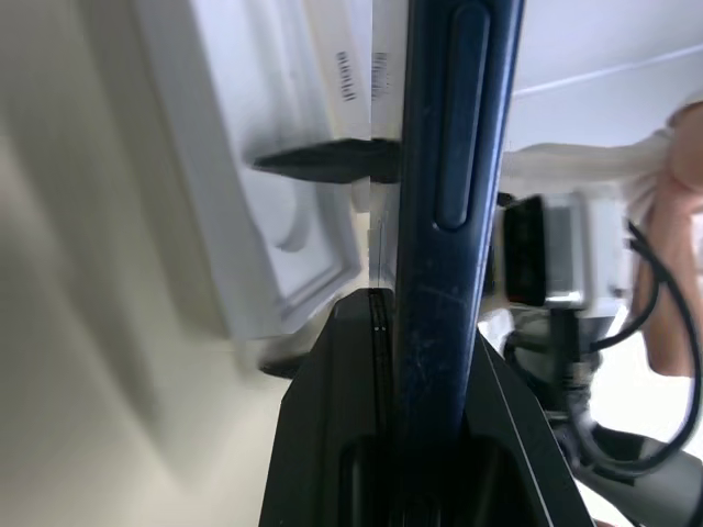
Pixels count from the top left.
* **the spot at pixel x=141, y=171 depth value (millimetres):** 121
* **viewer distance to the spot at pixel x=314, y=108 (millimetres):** 231
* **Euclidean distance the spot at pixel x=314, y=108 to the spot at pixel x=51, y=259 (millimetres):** 167
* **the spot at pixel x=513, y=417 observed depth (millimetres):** 63
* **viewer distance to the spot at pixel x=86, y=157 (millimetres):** 105
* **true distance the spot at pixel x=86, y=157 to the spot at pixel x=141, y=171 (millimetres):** 17
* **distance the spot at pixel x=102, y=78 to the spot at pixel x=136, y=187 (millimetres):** 29
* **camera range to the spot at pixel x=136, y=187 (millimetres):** 118
